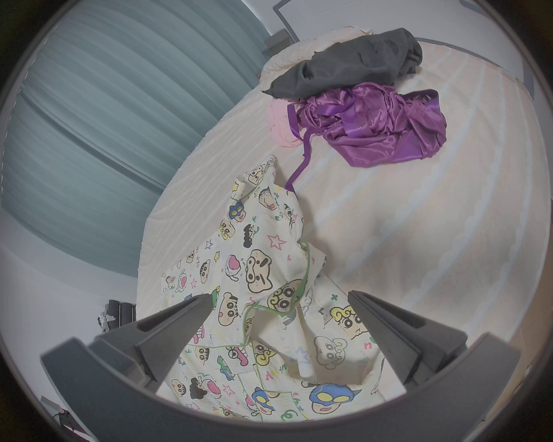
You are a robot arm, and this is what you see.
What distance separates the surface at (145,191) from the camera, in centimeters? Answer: 114.3
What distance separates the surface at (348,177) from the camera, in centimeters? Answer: 20.6
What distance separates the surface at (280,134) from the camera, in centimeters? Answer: 31.6
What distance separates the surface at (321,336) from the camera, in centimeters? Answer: 14.5
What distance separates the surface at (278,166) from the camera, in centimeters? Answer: 30.2
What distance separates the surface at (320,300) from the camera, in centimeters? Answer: 16.4
